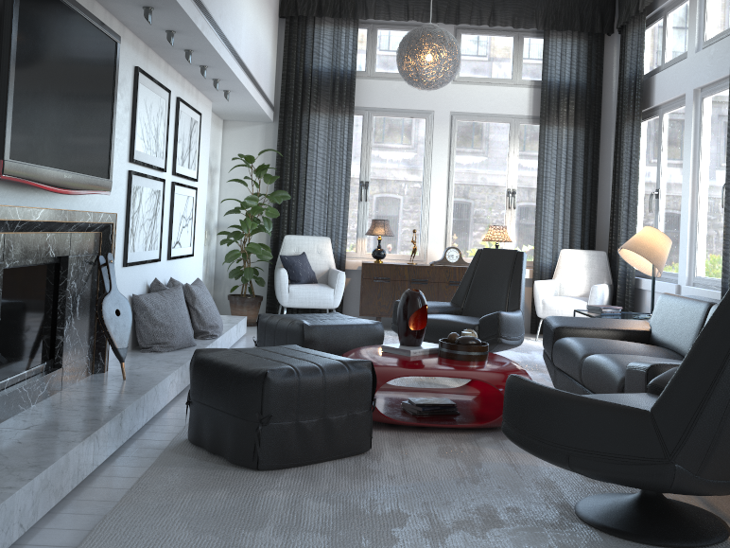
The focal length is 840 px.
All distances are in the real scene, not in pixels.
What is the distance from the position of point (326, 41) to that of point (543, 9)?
2079 mm

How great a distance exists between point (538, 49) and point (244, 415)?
234 inches

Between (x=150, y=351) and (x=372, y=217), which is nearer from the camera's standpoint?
(x=150, y=351)

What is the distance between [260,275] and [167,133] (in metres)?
2.94

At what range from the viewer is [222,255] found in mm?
8039

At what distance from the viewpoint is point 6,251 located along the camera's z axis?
2942mm

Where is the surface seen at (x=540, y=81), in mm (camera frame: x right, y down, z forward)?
(1696, -1852, 7966)

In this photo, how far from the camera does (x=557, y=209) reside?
7887mm

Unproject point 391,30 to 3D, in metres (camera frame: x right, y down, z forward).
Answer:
(0.26, -2.35, 7.95)

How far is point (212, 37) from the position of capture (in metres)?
4.59

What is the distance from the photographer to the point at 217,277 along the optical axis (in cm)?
805

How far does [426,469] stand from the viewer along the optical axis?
323cm

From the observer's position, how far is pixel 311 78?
7861 millimetres

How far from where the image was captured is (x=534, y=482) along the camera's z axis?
312cm

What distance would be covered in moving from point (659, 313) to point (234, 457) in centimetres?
279

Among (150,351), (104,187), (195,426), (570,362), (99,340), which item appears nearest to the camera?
(195,426)

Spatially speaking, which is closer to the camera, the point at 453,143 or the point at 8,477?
the point at 8,477

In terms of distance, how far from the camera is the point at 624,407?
8.07ft

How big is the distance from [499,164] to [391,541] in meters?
5.97

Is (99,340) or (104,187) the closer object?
(104,187)

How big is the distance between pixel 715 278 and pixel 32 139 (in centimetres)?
469

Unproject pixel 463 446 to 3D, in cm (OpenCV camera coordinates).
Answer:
(42, 72, 359)

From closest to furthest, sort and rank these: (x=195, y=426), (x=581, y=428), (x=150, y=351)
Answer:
(x=581, y=428), (x=195, y=426), (x=150, y=351)
